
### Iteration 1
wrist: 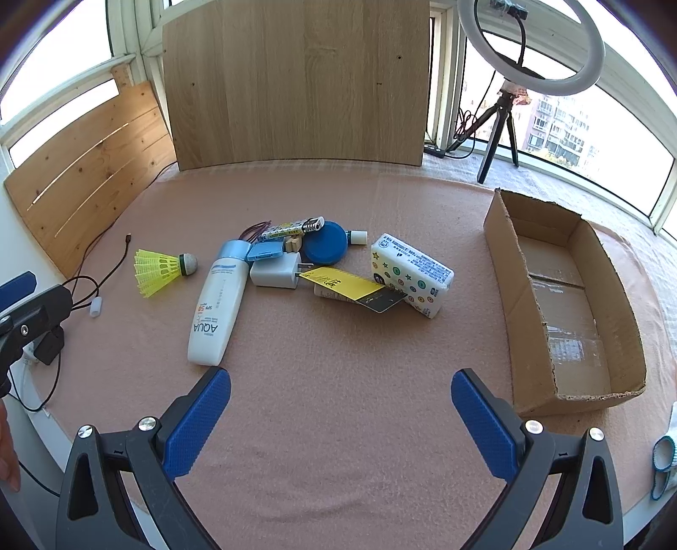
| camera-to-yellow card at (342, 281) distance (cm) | 24.2 |
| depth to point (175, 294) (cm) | 27.2 |
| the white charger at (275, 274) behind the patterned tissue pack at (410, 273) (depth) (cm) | 4.7 |

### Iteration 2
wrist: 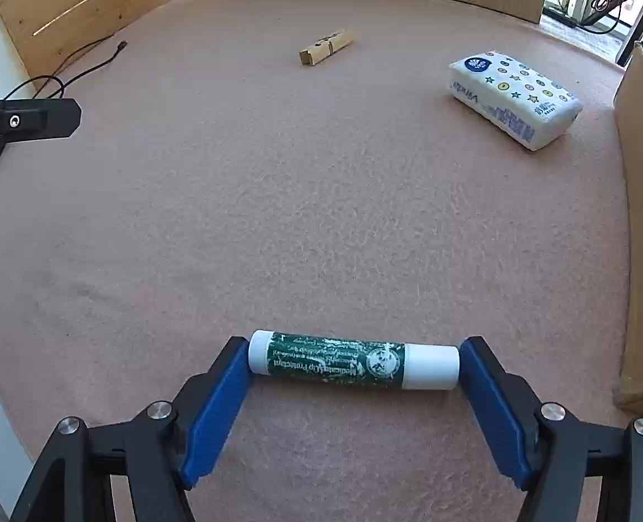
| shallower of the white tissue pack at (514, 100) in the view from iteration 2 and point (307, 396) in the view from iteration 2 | point (307, 396) in the view from iteration 2 |
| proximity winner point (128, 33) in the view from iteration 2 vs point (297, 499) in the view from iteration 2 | point (297, 499) in the view from iteration 2 |
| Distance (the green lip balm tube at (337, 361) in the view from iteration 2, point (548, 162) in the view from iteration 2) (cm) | 16.1 |
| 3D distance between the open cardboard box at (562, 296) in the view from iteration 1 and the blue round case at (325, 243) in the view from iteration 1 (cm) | 30.1 |
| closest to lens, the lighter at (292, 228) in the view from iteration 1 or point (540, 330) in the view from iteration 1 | point (540, 330) in the view from iteration 1 |
